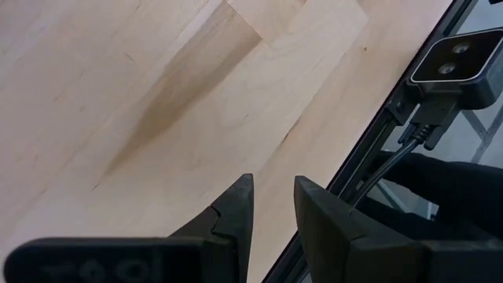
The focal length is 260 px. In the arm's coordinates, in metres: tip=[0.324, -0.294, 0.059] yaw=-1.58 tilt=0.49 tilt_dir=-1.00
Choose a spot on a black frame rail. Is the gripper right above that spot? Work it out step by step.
Black frame rail: pixel (369, 149)
Going straight down, the gripper lands at: (234, 167)
Error right in the picture ≈ 0.106 m
Error up in the picture ≈ 0.007 m
Picture right, in the arm's axes = (cos(yaw), sin(yaw)) = (cos(-1.58), sin(-1.58)) = (-0.009, -1.000)
Picture up, in the arm's axes = (-sin(yaw), cos(yaw)) = (1.000, -0.009)
Move = error right · picture right + error up · picture up = 0.106 · (-0.009, -1.000) + 0.007 · (1.000, -0.009) = (0.006, -0.106) m
Target = tip + move = (0.324, -0.294) + (0.006, -0.106) = (0.330, -0.400) m
Length of the move = √(0.006² + (-0.106)²) = 0.106 m
Lined up (within 0.02 m)? 0.106 ≥ 0.02, so no
